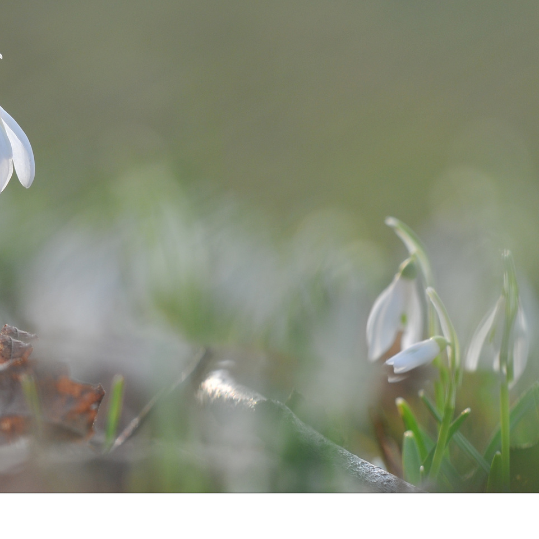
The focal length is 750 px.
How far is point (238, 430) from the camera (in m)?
0.168
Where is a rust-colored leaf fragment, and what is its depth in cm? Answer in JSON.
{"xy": [3, 398], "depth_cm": 14.8}
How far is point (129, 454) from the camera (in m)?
0.163
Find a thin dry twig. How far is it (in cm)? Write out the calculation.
Position in the image: (163, 393)
Edge pixels: (106, 451), (210, 350)
Size in the image = sqrt((210 - 106)^2 + (451 - 350)^2) = 145 px
True size ≈ 3.5 cm
Distance = focal length * true size / size in the image = 750 * 3.5 / 145 = 18.1 cm
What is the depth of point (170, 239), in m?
0.234
